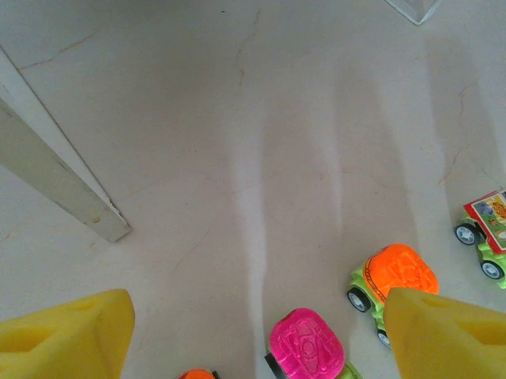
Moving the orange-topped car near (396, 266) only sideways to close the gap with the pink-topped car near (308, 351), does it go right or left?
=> Left.
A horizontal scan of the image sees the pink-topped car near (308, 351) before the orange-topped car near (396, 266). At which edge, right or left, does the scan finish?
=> Right.
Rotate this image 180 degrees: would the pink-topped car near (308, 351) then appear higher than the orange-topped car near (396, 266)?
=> Yes.
